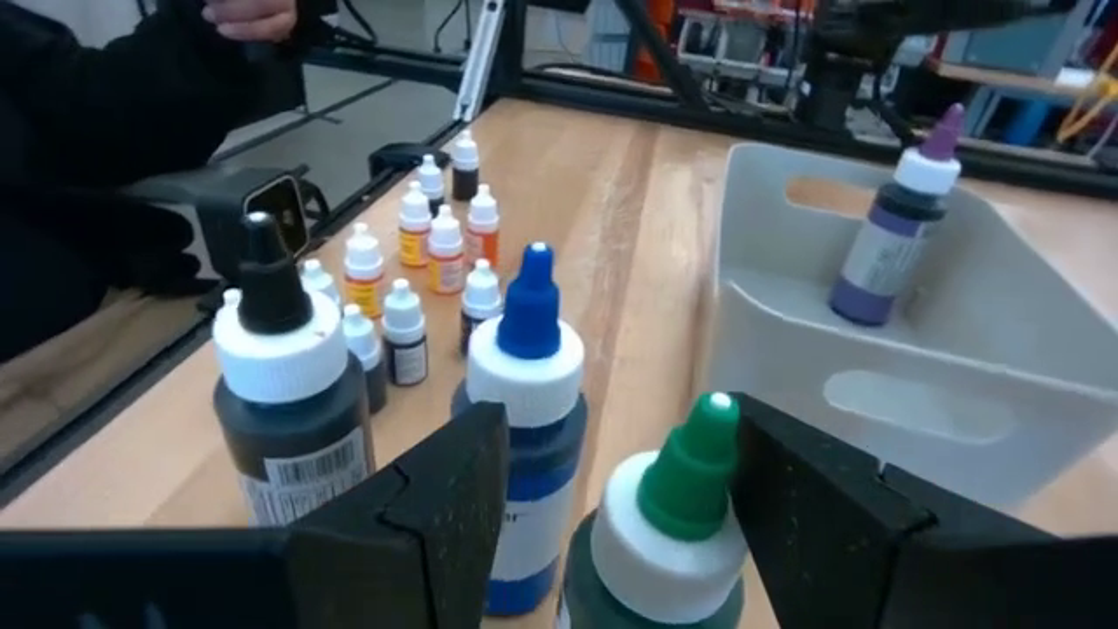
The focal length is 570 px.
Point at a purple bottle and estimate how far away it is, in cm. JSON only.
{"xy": [890, 221], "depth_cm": 29.9}
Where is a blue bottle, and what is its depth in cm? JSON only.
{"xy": [528, 430], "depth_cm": 13.1}
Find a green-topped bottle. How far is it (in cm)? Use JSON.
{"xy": [678, 514], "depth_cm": 9.0}
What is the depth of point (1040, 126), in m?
3.376
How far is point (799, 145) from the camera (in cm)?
61.7
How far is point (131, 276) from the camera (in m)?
0.583
